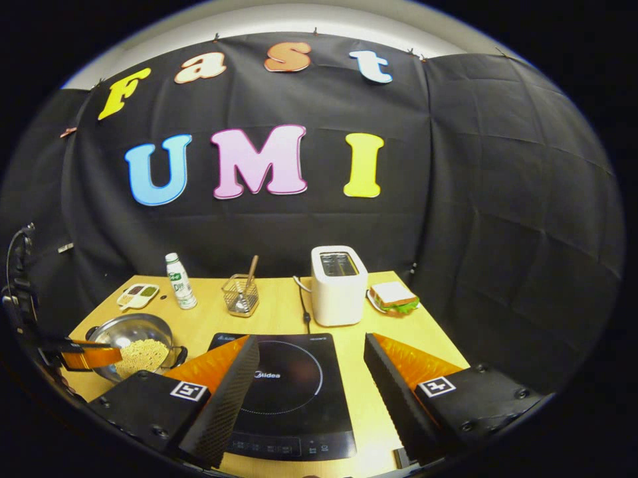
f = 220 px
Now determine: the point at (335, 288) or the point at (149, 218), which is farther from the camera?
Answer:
the point at (149, 218)
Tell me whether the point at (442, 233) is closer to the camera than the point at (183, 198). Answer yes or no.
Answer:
no
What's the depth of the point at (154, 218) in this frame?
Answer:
around 72.9 cm
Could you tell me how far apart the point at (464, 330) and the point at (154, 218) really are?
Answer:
around 155.9 cm
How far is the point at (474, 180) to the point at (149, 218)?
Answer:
around 143.5 cm
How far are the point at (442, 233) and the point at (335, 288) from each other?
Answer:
around 72.6 cm
